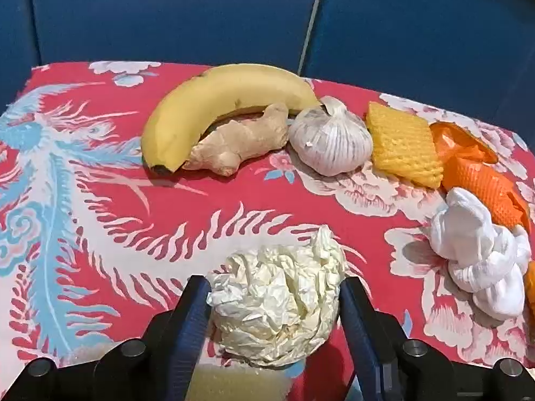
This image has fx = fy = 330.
Could you work out the distance between the garlic bulb at [331, 140] and the yellow waffled square at [403, 152] (centimeters)? Tell me briefly. -> Just about 6.0cm.
I'm curious how wide the garlic bulb at [331, 140] is. In centimeters, please. Tell me briefly. -> It's about 5.2cm across.
